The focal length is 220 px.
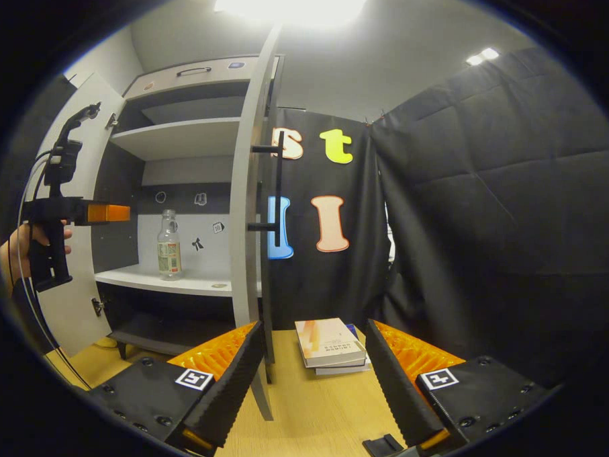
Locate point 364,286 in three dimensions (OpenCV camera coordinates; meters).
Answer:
(0.297, 0.330, 0.995)

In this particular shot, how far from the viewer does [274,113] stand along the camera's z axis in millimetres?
443

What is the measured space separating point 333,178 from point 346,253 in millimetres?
425

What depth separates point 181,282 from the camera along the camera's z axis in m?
0.464

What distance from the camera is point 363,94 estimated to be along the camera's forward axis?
1.133 meters

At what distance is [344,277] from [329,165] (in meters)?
0.636

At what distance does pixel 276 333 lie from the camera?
815mm

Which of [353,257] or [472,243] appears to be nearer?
[472,243]

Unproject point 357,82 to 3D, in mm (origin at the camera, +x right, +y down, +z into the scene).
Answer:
(347, -1151, 1106)

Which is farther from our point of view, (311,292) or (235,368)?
(311,292)

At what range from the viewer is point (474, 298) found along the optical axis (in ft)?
1.769

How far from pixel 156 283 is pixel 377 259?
0.951 m

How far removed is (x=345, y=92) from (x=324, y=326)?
4.947 feet

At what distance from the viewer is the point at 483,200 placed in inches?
20.64

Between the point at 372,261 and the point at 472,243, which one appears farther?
the point at 372,261

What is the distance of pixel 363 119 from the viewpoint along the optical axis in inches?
46.69

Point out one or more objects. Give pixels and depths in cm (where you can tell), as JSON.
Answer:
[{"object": "pale yellow disc", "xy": [108, 341]}, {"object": "bottle", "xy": [170, 245], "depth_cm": 46.7}, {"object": "wooden table", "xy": [315, 416]}]

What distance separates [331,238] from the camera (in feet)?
3.201
